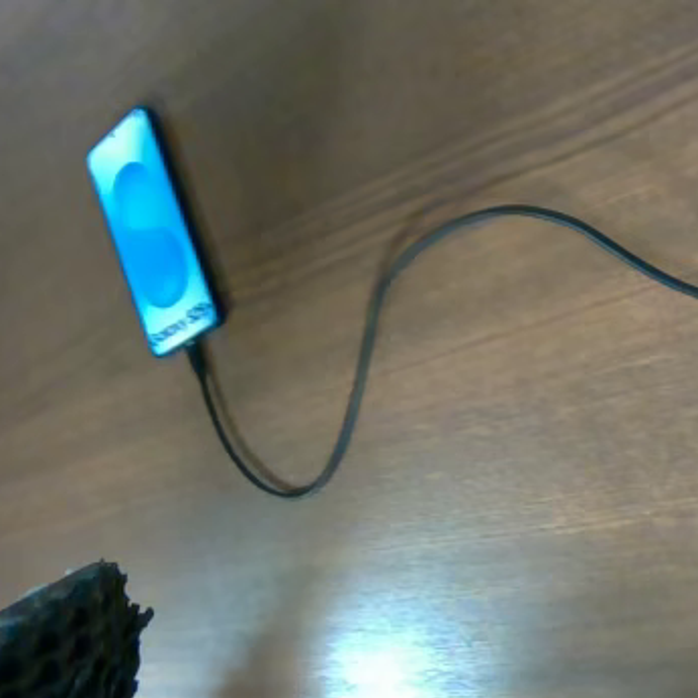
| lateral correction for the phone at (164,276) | Left |
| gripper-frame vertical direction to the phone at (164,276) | Down |
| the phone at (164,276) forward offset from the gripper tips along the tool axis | 14.0 in |
